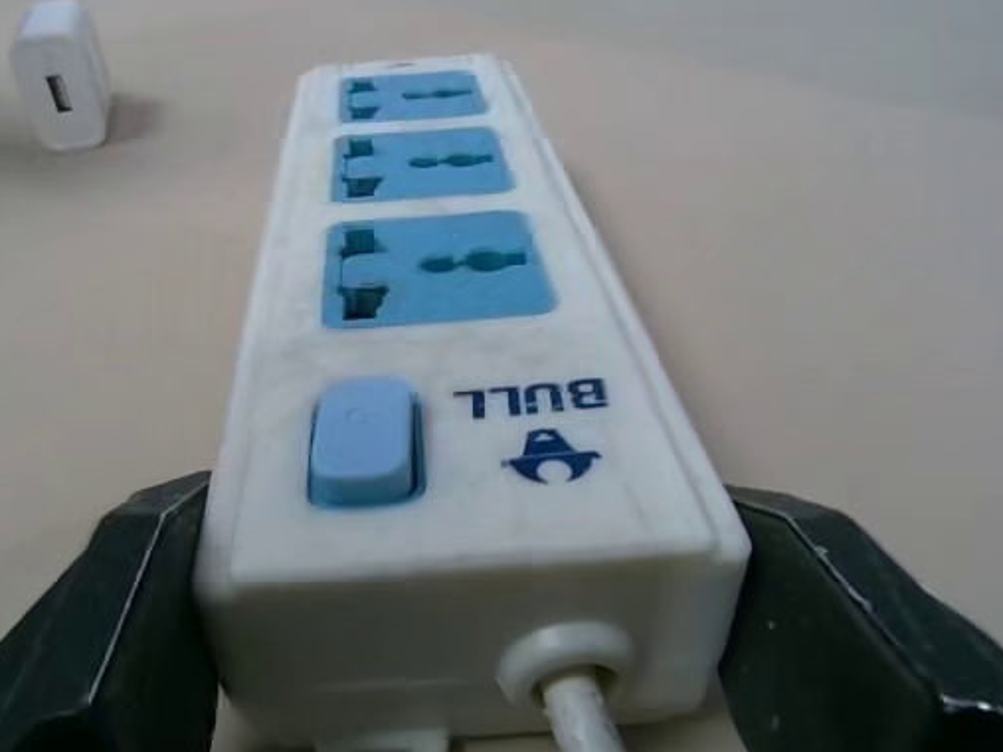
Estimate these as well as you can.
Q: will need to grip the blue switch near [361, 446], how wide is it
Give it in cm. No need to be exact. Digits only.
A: 1
